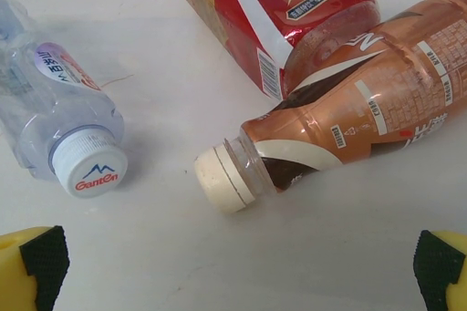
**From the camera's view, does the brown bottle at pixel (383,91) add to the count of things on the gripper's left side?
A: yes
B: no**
B

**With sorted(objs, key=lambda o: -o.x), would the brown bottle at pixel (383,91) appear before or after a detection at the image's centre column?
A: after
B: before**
B

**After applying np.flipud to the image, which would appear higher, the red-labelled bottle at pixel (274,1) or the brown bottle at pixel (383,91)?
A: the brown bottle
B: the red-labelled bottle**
A

